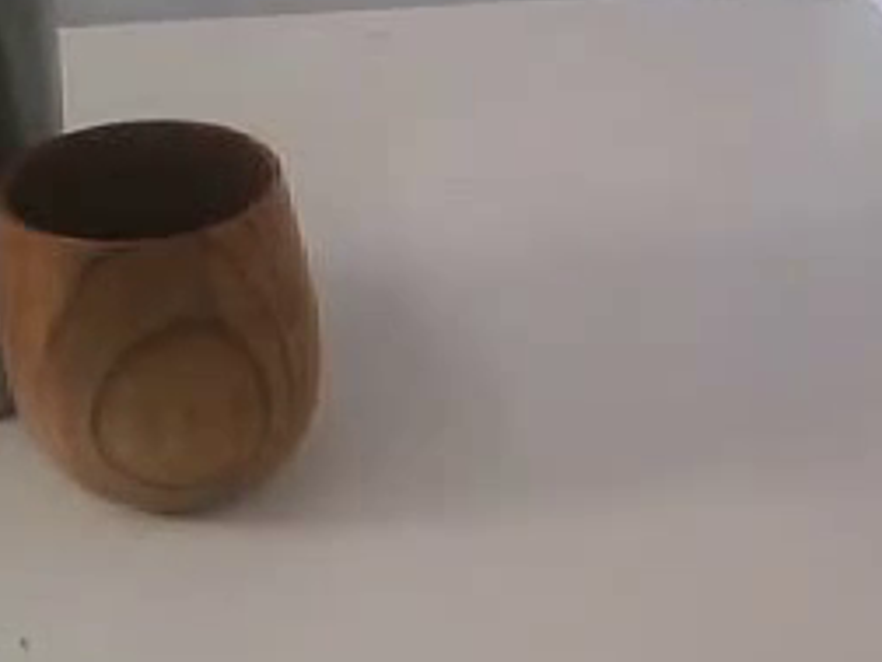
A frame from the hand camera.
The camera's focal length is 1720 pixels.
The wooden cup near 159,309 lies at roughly 38.2 cm from the camera.
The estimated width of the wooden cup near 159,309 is 7.3 cm.
